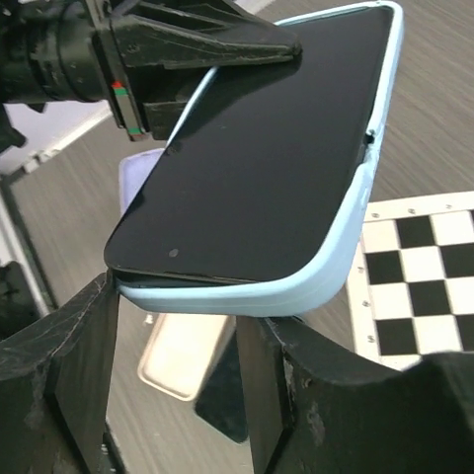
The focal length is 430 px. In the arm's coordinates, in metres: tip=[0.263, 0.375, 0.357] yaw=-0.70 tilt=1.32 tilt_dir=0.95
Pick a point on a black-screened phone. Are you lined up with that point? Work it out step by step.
Black-screened phone: at (259, 159)
Spot straight below the gripper: (177, 286)
Gap right in the picture ≈ 0.033 m
Gap up in the picture ≈ 0.033 m
Picture right, in the arm's axes = (cos(yaw), sin(yaw)) = (cos(-0.70), sin(-0.70)) = (0.765, -0.644)
Picture up, in the arm's axes = (-sin(yaw), cos(yaw)) = (0.644, 0.765)
Move = gap right * picture right + gap up * picture up = 0.033 * (0.765, -0.644) + 0.033 * (0.644, 0.765) = (0.046, 0.004) m
Goal = tip + move = (0.263, 0.375) + (0.046, 0.004) = (0.309, 0.379) m
Distance to move = sqrt(0.046^2 + 0.004^2) = 0.046 m
Lined up (within 0.02 m)? 0.046 >= 0.02, so no
